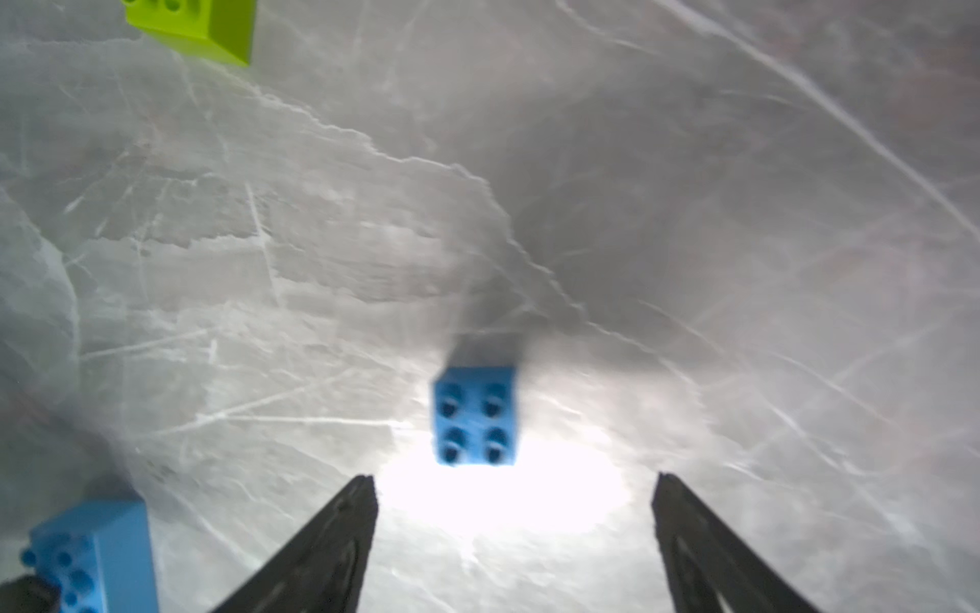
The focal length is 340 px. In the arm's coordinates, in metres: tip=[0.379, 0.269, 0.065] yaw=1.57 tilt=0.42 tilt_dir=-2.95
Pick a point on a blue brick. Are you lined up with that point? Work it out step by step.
Blue brick: at (474, 407)
Spot straight below the gripper: (515, 439)
Error right in the image ≈ -0.015 m
Error up in the image ≈ 0.012 m
Image right, in the arm's axes = (cos(yaw), sin(yaw)) = (cos(1.57), sin(1.57)) = (0.001, 1.000)
Image up, in the arm's axes = (-sin(yaw), cos(yaw)) = (-1.000, 0.001)
Move = error right × image right + error up × image up = -0.015 × (0.001, 1.000) + 0.012 × (-1.000, 0.001) = (-0.012, -0.015) m
New position = tip + move = (0.379, 0.269) + (-0.012, -0.015) = (0.367, 0.254) m
Length of the move = √((-0.012)² + (-0.015)²) = 0.019 m
Lined up (within 0.02 m)? 0.019 < 0.02, so yes
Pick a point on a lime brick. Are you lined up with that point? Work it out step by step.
Lime brick: at (205, 28)
Spot straight below the gripper: (515, 439)
Error right in the image ≈ -0.112 m
Error up in the image ≈ 0.137 m
Image right, in the arm's axes = (cos(yaw), sin(yaw)) = (cos(1.57), sin(1.57)) = (0.001, 1.000)
Image up, in the arm's axes = (-sin(yaw), cos(yaw)) = (-1.000, 0.001)
Move = error right × image right + error up × image up = -0.112 × (0.001, 1.000) + 0.137 × (-1.000, 0.001) = (-0.137, -0.112) m
New position = tip + move = (0.379, 0.269) + (-0.137, -0.112) = (0.242, 0.157) m
Length of the move = √((-0.137)² + (-0.112)²) = 0.177 m
Lined up (within 0.02 m)? 0.177 ≥ 0.02, so no
